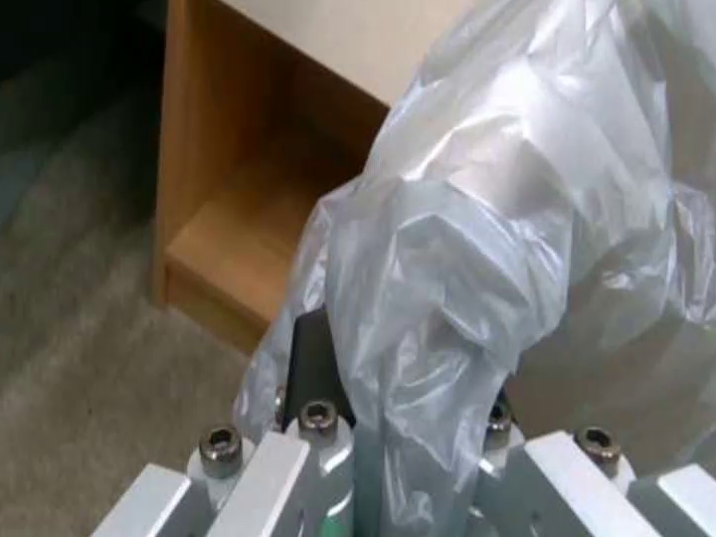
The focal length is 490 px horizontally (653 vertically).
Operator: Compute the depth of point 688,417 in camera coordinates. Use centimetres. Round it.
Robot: ~15 cm.
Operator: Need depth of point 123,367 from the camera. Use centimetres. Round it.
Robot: ~47 cm.
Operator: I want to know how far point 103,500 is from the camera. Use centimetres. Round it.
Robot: ~40 cm.
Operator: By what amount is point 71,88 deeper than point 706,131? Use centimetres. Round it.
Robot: ~46 cm.
